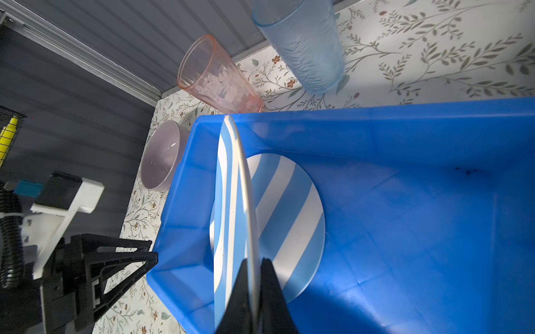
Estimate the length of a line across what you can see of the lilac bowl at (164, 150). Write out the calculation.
Physical size ≈ 15.3 cm
Edge pixels: (149, 189), (175, 122)
Size in the image = sqrt((175 - 149)^2 + (189 - 122)^2) = 72 px
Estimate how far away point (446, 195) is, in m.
0.18
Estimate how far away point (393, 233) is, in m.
0.20
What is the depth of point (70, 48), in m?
0.52
